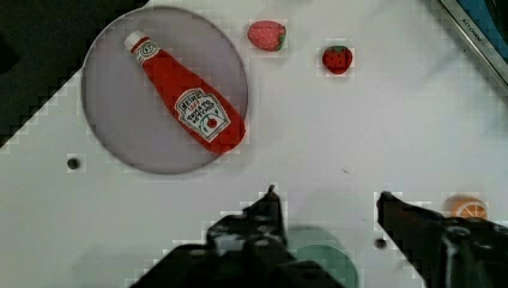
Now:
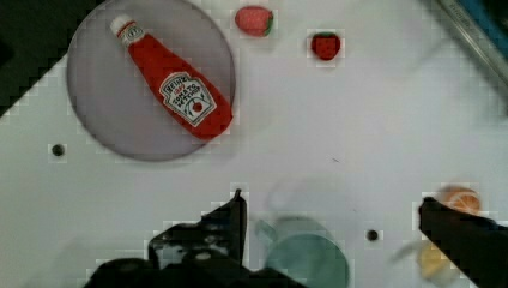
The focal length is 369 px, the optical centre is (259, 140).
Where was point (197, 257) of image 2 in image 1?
on the gripper
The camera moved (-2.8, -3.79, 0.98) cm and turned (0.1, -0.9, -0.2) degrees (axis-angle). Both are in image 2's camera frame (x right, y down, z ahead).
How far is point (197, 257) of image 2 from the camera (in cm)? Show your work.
Same point in image 1: it moves with the camera, so can't triangulate
Estimated depth ≈ 9.8 cm
